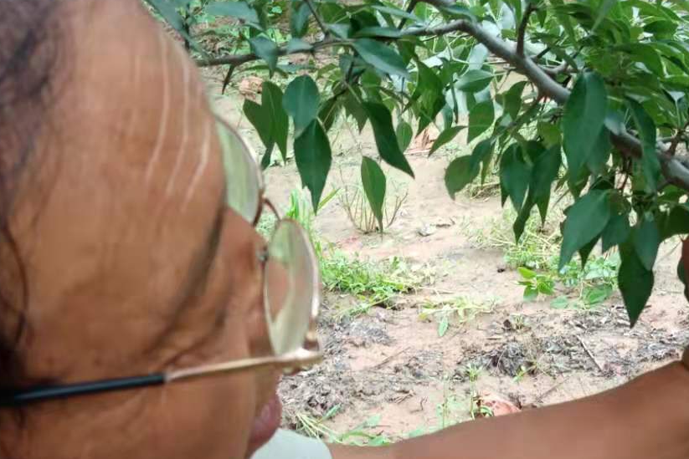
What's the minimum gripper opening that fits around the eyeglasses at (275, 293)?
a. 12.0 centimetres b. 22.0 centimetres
a

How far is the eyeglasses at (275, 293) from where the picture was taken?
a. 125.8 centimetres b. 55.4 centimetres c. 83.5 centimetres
b

